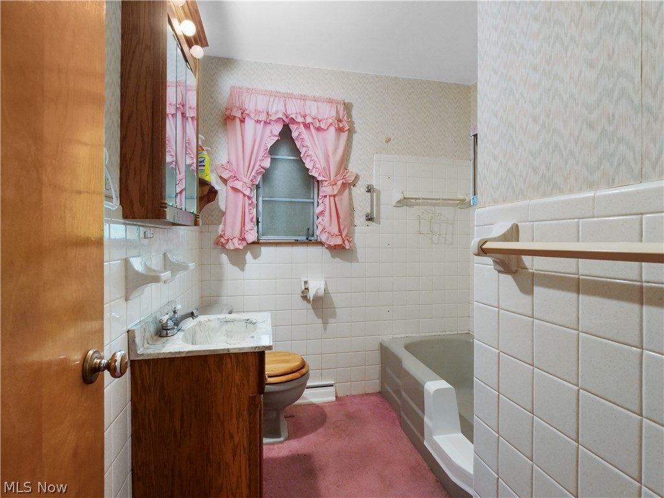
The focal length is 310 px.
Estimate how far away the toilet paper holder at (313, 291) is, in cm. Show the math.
Opposite edges: (310, 279), (310, 303)
True size ≈ 16.8 cm
Size in pixels = 303 - 279 = 24 px
Depth = focal length · true size / size in pixels = 310 · 16.8 / 24 = 217.0 cm
